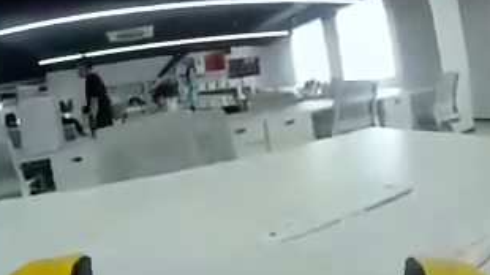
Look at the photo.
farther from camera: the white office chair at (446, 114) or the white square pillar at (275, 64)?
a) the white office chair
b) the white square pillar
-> b)
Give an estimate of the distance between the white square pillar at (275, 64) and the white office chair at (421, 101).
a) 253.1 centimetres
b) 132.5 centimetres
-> a)
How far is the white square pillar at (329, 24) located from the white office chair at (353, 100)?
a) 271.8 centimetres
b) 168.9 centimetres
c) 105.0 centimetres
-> a)
